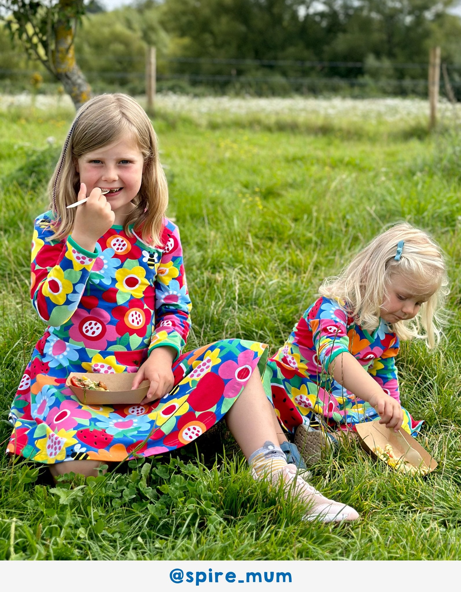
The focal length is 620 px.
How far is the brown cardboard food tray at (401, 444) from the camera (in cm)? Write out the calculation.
Endpoints: (357, 423), (433, 470)
Real span ≈ 31.2 cm
Apparent span = √((433 − 357)² + (470 − 423)²) = 89 px
Depth = focal length × real span ÷ apparent span = 620 × 31.2 ÷ 89 = 217.3 cm
